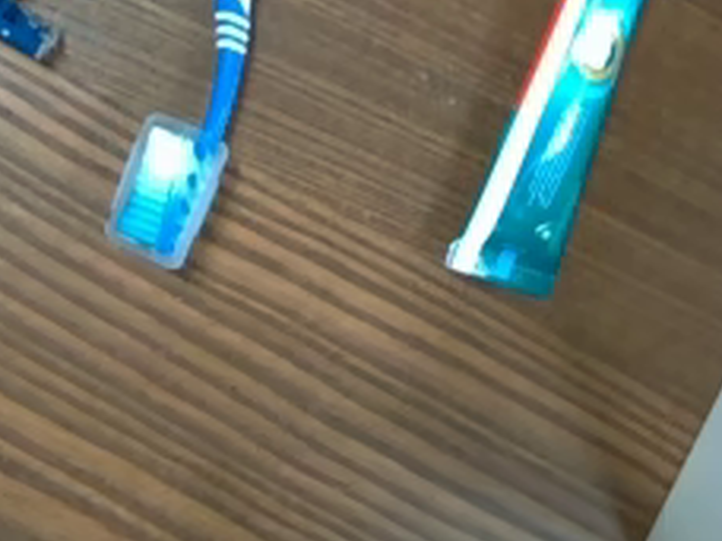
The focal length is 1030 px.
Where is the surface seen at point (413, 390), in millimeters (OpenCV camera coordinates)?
(14, 34, 295)

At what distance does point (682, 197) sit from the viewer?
0.997ft

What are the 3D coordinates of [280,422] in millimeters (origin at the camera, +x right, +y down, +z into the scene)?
(-23, 42, 289)

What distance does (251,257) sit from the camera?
28.2 centimetres

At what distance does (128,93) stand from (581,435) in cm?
16.2

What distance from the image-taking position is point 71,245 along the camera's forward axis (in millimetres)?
272

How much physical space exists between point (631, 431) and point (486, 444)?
4.5 centimetres

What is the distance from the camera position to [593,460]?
30.9cm

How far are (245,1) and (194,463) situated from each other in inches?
4.97

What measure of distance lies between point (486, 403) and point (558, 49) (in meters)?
0.102

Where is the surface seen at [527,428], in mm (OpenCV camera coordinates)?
(48, 46, 303)

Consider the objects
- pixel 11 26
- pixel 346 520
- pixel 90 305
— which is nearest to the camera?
pixel 11 26

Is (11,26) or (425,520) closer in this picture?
(11,26)

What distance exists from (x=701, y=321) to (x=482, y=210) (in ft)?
0.260

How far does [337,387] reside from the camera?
0.955 feet

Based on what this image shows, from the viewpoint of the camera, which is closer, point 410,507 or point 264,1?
point 264,1

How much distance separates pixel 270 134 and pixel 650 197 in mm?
112

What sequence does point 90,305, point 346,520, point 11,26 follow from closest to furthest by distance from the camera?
point 11,26 → point 90,305 → point 346,520

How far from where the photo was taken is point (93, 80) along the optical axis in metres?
0.268

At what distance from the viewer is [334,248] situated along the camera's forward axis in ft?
0.938

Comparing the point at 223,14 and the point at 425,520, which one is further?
the point at 425,520

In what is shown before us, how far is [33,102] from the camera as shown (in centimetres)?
26.6

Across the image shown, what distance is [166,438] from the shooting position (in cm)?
28.4
